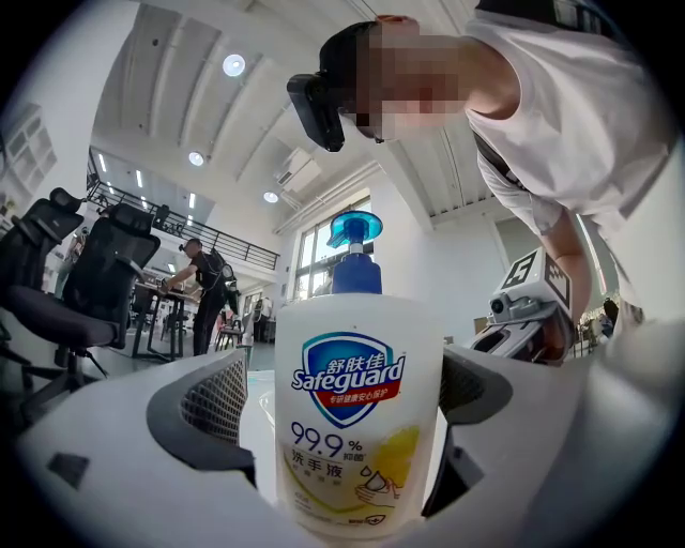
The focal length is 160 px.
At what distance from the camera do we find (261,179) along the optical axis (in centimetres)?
560.6

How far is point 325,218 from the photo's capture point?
6062 millimetres

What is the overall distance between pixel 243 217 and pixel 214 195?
1413 millimetres

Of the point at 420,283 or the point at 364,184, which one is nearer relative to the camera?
the point at 420,283

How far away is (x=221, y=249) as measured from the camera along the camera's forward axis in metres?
4.967

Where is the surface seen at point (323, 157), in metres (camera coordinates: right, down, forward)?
(-0.555, -3.667, 4.562)

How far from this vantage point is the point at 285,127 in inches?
149.30

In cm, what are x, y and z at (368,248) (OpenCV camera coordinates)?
(70.8, -58.2, 407.0)

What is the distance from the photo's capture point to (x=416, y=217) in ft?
8.401

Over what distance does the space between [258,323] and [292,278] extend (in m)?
2.035

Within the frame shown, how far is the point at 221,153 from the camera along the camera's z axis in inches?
169.51

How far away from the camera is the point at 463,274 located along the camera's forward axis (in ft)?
7.630

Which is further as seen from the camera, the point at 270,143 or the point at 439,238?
the point at 270,143

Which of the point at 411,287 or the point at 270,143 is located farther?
the point at 270,143

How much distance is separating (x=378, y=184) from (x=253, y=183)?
5117mm

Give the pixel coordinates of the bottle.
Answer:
(353, 407)

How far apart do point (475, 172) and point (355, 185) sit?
3.364 meters

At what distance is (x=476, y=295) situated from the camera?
211.4 cm
